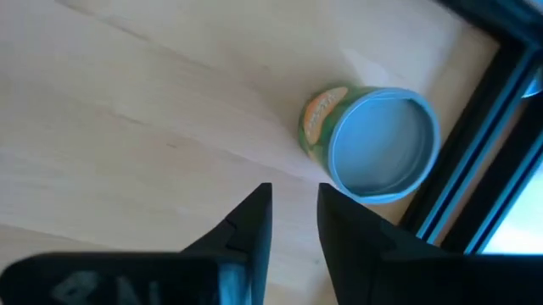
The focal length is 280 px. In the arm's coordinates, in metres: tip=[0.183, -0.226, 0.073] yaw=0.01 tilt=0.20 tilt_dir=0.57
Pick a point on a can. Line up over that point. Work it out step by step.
Can: at (368, 130)
Going straight down, the gripper lands at: (265, 144)
Error right in the picture ≈ 0.051 m
Error up in the picture ≈ 0.018 m
Picture right, in the arm's axes = (cos(yaw), sin(yaw)) = (cos(0.01), sin(0.01)) = (1.000, 0.010)
Picture up, in the arm's axes = (-sin(yaw), cos(yaw)) = (-0.010, 1.000)
Move = error right × picture right + error up × picture up = 0.051 × (1.000, 0.010) + 0.018 × (-0.010, 1.000) = (0.051, 0.019) m
Target = tip + move = (0.183, -0.226) + (0.051, 0.019) = (0.234, -0.207) m
Length of the move = √(0.051² + 0.019²) = 0.054 m
Lined up before moving (within 0.02 m)? 0.054 ≥ 0.02, so no
